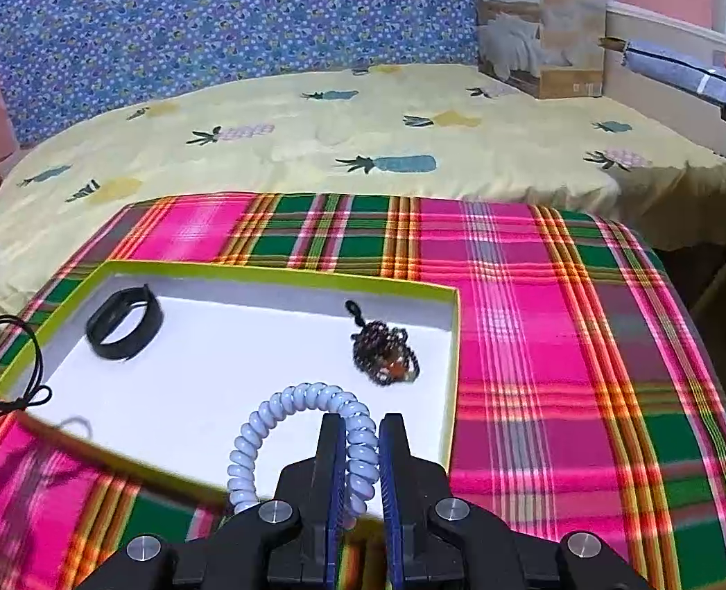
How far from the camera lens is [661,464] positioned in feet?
0.605

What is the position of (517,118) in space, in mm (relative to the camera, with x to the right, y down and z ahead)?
(382, -441, 949)

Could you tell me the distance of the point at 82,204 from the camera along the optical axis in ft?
2.145

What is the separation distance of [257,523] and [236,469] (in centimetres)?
5.3

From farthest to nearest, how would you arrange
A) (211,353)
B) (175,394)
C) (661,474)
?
(211,353), (175,394), (661,474)

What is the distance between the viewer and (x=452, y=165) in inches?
27.03

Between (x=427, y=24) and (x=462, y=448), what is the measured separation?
153.3 centimetres

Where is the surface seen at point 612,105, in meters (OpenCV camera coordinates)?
(0.819, -0.638, 1.134)

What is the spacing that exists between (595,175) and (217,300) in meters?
0.681

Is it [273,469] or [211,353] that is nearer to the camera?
[273,469]

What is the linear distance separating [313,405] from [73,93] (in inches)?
60.36

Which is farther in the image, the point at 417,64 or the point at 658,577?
the point at 417,64

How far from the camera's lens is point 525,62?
3.814 feet

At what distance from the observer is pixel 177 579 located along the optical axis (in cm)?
6.0

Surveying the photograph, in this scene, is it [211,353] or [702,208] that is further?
[702,208]

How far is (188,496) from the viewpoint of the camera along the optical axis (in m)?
0.183

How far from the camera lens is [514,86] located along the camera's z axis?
4.154 ft

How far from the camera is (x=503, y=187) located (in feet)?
2.016

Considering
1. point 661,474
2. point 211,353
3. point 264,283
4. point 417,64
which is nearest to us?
point 661,474

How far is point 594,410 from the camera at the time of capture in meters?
0.219

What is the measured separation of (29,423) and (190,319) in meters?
0.140

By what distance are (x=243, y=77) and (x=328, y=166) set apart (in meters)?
0.837

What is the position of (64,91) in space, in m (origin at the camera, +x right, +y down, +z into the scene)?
(-1.003, -0.711, 1.063)
